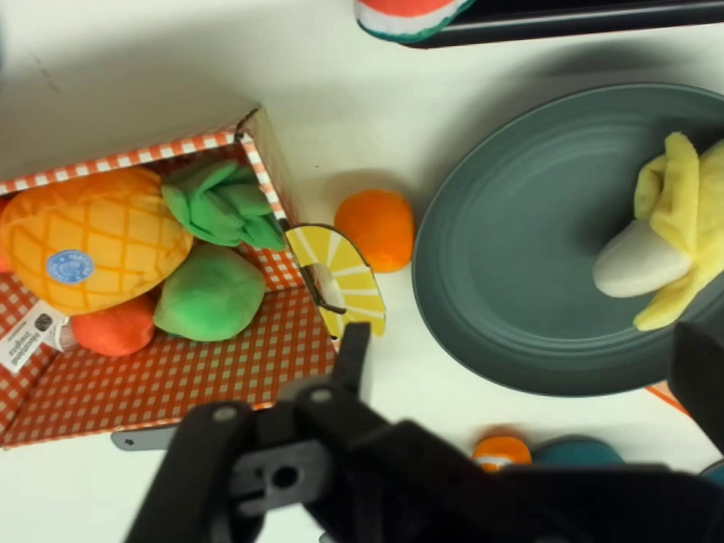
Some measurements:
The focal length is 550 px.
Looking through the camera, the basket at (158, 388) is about 15.3 inches away.
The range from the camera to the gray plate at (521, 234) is 15.0 inches.
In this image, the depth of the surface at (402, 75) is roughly 12.8 inches.
